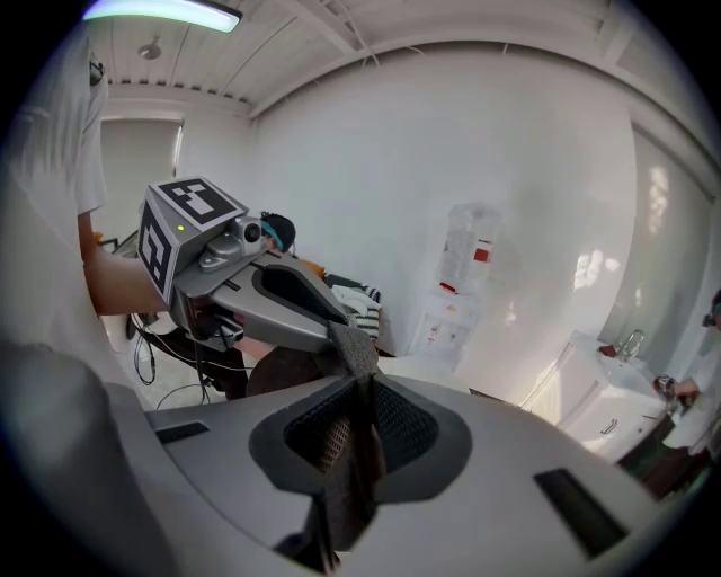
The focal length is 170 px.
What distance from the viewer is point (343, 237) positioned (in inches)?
55.32

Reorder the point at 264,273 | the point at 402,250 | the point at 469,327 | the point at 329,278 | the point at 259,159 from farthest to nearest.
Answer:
the point at 259,159, the point at 329,278, the point at 402,250, the point at 469,327, the point at 264,273

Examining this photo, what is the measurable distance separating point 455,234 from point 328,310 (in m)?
0.809

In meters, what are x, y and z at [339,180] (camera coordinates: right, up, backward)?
(-0.207, 0.921, -1.292)

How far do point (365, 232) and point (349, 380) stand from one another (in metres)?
1.290

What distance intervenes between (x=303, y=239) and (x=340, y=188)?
649 mm

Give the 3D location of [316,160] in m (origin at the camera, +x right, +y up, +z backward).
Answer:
(-0.458, 1.231, -1.367)

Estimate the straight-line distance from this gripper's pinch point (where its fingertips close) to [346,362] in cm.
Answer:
0.8

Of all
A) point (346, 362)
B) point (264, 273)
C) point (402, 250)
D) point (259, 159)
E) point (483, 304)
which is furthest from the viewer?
point (259, 159)

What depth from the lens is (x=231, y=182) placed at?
1.805m

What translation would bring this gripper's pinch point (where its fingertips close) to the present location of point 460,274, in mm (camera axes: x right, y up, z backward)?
(475, 129, -662)

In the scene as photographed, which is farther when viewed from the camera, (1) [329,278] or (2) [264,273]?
(1) [329,278]

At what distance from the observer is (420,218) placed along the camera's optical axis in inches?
41.00

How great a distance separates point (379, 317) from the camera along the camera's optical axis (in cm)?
128.5

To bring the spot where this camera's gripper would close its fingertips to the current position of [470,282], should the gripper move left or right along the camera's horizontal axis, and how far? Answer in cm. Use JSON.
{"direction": "right", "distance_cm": 53.1}

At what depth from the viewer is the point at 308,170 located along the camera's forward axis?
1.446m

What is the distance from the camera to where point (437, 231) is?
100.8cm

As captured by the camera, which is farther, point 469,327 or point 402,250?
point 402,250

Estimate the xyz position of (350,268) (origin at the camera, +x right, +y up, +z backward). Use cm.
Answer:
(-11.3, 18.0, -143.9)

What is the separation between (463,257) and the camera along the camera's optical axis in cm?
73.4

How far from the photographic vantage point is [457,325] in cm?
78.2

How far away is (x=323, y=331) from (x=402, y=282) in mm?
1145

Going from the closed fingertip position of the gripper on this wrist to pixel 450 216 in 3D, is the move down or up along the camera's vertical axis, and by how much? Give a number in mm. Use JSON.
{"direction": "up", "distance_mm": 415}

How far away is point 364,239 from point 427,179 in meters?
0.622

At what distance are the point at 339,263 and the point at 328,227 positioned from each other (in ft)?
1.131

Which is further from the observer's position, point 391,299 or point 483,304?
point 391,299

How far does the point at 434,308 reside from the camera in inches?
32.54
